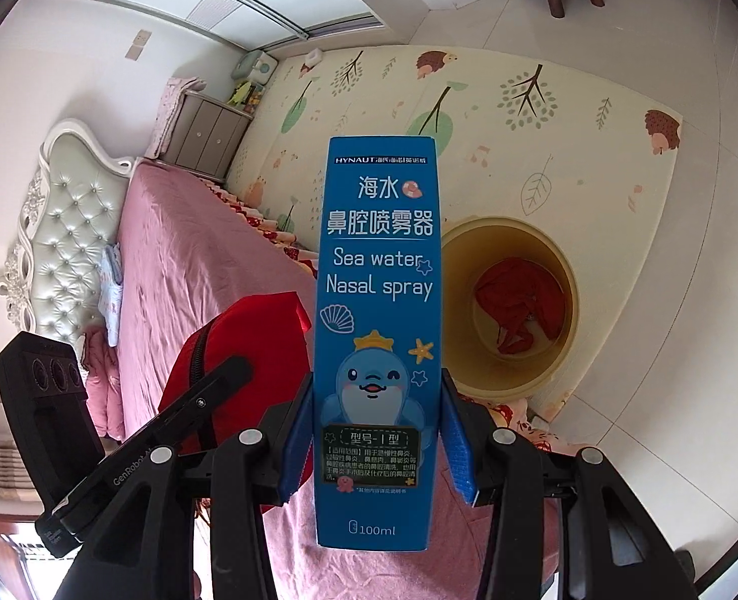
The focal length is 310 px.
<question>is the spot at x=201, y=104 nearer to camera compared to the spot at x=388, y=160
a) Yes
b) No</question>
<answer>b)</answer>
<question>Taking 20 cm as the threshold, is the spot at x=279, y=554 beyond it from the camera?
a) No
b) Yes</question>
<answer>b)</answer>
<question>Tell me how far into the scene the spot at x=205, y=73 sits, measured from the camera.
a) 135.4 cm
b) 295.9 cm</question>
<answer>a)</answer>
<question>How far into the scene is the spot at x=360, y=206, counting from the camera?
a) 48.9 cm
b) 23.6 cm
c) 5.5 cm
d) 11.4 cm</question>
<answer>d)</answer>
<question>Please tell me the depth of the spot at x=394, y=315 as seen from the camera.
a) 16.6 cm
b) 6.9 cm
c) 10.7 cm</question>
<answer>c)</answer>
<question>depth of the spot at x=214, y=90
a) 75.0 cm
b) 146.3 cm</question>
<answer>b)</answer>
